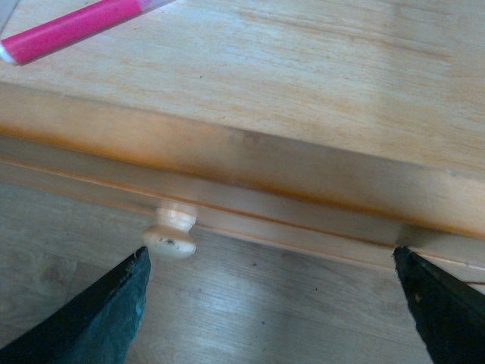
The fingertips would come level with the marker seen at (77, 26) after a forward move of 0.139 m.
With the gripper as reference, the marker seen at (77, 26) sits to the left.
